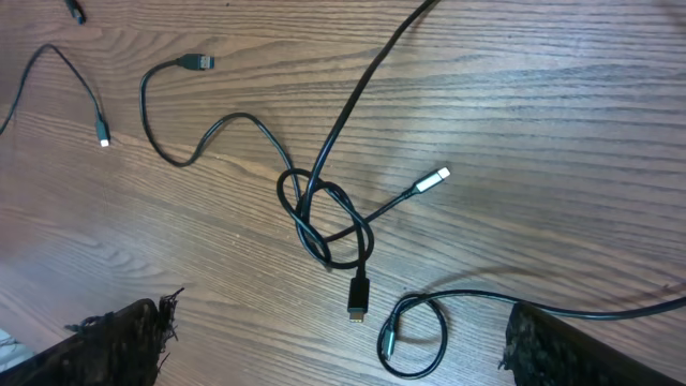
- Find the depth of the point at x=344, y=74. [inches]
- It's roughly 11.9 inches from the lens.
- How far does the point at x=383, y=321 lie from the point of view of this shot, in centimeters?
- Its depth is about 32.2 centimeters.
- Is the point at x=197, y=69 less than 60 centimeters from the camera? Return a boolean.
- True
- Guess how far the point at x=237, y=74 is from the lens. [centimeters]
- That's 34.8 centimeters.
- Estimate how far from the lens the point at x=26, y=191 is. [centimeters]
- The camera is 54.5 centimeters from the point at x=26, y=191.
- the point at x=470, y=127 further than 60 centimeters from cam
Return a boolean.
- False
